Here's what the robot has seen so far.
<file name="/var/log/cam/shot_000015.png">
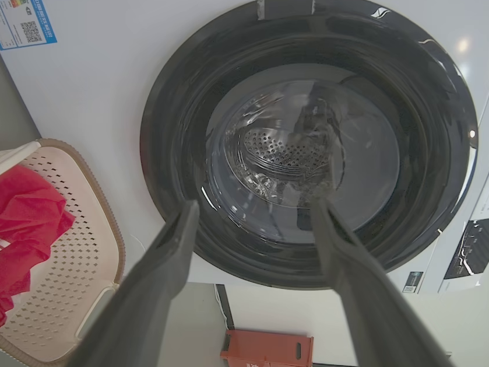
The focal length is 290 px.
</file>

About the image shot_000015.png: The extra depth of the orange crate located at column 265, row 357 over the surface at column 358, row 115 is 40.2 inches.
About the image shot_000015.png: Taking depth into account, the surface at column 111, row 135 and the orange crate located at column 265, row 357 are 53.4 inches apart.
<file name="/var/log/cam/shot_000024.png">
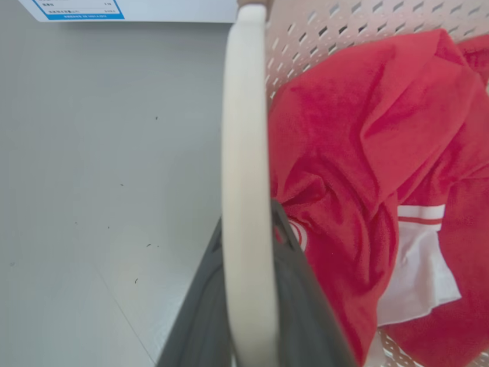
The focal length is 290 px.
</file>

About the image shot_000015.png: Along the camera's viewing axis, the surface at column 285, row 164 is 19.7 inches out.
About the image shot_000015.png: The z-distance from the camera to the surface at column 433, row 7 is 11.7 inches.
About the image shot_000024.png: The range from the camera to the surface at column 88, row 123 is 8.8 inches.
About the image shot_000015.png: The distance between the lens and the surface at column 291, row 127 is 18.0 inches.
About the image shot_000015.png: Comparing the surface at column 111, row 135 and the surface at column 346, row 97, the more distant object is the surface at column 111, row 135.
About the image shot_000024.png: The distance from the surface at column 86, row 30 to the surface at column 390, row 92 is 9.1 inches.
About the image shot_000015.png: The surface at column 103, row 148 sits 19.8 inches from the camera.
